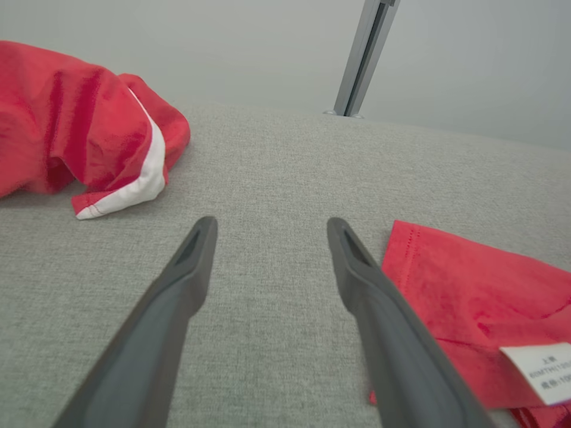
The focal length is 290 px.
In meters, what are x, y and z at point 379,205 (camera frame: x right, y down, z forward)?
(0.079, -0.007, 0.250)

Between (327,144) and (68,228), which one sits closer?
(68,228)

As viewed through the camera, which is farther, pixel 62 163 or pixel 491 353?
pixel 62 163

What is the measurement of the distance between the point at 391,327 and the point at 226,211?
0.563ft

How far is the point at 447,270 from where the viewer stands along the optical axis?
19.7 centimetres

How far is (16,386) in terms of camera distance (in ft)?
0.43

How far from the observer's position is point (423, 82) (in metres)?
0.67

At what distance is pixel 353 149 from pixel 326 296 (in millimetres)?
188

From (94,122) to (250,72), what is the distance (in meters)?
0.53

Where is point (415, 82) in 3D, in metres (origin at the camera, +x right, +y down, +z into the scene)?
(0.299, -0.302, 0.667)

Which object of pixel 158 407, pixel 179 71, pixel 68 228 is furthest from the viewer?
pixel 179 71

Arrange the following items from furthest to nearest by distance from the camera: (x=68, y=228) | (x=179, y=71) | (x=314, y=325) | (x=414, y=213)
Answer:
1. (x=179, y=71)
2. (x=414, y=213)
3. (x=68, y=228)
4. (x=314, y=325)

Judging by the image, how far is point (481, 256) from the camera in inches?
8.21

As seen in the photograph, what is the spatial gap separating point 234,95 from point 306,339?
0.63 m

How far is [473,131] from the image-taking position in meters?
0.75

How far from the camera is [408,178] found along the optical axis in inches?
11.38

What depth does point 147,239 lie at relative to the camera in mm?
195

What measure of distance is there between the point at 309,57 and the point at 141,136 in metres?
0.55

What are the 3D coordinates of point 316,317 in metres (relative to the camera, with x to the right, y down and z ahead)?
(0.018, 0.061, 0.174)

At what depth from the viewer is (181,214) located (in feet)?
0.70

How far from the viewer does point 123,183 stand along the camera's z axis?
190 millimetres

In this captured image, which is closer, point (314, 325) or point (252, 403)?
point (252, 403)

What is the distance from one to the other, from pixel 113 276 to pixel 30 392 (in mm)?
65
